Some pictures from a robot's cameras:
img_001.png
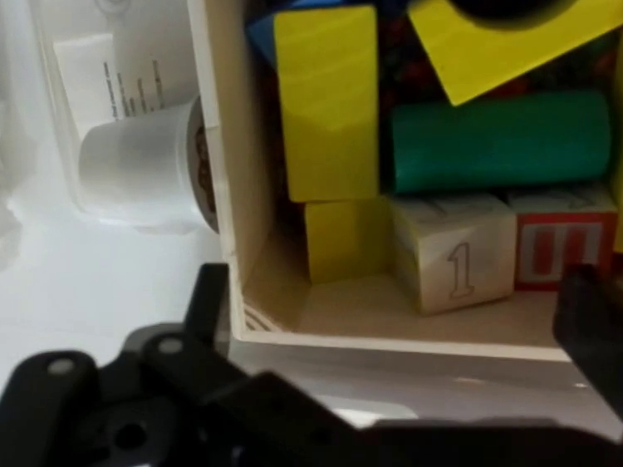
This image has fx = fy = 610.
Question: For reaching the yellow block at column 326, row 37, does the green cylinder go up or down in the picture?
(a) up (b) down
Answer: (a) up

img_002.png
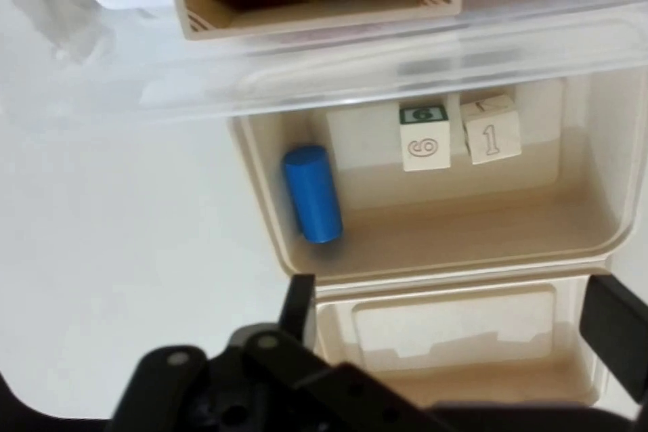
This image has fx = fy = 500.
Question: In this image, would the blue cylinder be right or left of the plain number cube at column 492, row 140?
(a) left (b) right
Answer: (a) left

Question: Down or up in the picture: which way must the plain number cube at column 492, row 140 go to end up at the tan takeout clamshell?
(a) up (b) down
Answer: (b) down

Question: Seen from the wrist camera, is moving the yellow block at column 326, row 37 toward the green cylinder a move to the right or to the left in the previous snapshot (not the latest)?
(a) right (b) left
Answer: (a) right

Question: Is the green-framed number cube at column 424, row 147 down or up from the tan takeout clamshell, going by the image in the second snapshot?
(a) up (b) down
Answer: (a) up

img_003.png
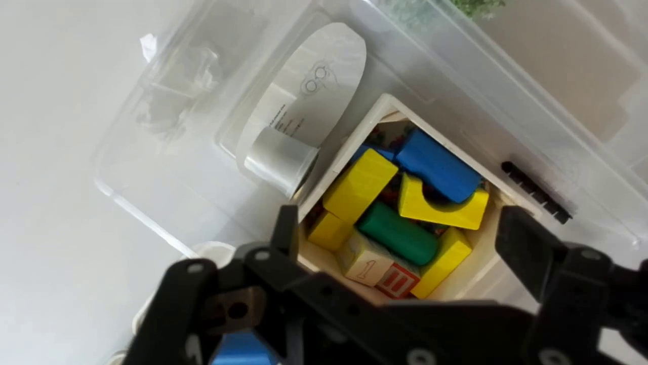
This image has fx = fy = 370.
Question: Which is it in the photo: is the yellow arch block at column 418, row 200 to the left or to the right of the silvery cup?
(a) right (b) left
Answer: (a) right

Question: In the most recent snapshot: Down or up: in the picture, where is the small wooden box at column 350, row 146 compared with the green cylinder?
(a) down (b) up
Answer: (b) up

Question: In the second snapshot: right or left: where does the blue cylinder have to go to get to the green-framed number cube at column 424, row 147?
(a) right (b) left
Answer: (a) right

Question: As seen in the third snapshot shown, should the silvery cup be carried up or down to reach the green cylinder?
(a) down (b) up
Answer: (a) down

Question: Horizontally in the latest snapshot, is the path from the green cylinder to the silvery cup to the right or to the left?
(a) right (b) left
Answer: (b) left

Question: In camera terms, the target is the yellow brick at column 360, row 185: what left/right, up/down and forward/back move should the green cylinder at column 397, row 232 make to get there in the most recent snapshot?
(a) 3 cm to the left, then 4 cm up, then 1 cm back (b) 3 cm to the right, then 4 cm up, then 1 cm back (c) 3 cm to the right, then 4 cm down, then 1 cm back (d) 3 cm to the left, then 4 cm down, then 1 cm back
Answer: (a) 3 cm to the left, then 4 cm up, then 1 cm back

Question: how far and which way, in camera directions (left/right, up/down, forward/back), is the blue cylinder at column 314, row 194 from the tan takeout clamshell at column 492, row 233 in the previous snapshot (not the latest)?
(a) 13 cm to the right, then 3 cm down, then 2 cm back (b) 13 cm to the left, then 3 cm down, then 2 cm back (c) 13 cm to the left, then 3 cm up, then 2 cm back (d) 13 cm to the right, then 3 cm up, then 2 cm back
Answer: (c) 13 cm to the left, then 3 cm up, then 2 cm back

